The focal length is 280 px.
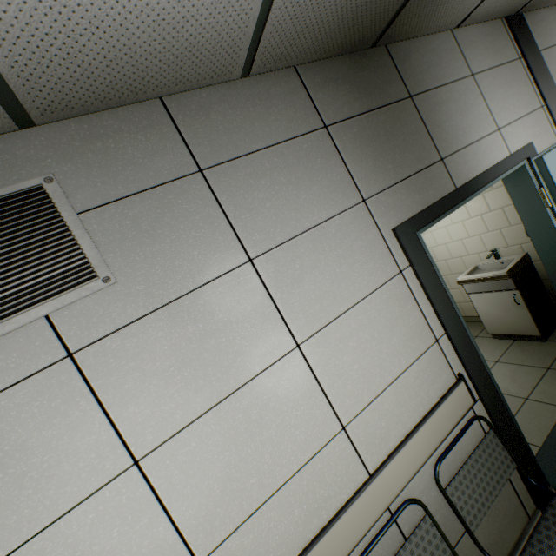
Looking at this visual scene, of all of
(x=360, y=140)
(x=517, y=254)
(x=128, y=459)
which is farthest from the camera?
(x=517, y=254)

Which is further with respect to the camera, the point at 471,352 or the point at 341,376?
the point at 471,352

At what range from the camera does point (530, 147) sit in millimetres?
2387

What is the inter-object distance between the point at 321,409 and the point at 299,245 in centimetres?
84

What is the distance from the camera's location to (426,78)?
2043 mm

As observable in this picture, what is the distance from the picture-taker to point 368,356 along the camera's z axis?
153 centimetres

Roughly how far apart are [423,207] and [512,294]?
236 centimetres

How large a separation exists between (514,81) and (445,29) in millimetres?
900

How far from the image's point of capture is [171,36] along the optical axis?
40.8 inches

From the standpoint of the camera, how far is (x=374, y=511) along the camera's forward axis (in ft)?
4.49

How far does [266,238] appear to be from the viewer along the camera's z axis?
141 cm

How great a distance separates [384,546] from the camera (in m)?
1.41

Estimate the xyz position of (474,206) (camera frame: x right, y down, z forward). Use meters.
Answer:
(2.53, -0.92, 3.58)

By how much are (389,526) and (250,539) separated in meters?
0.70

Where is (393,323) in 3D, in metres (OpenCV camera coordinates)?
(0.68, 0.27, 1.63)

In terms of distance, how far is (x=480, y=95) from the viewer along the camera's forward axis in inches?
89.1

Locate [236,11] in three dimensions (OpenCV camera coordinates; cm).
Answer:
(-16, -104, 108)

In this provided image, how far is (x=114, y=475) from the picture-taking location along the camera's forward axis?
1.05 m

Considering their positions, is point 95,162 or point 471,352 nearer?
point 95,162

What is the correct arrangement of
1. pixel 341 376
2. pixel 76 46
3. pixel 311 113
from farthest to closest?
pixel 311 113
pixel 341 376
pixel 76 46

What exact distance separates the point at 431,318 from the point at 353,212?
0.83 meters

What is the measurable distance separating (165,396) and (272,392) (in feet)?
1.54
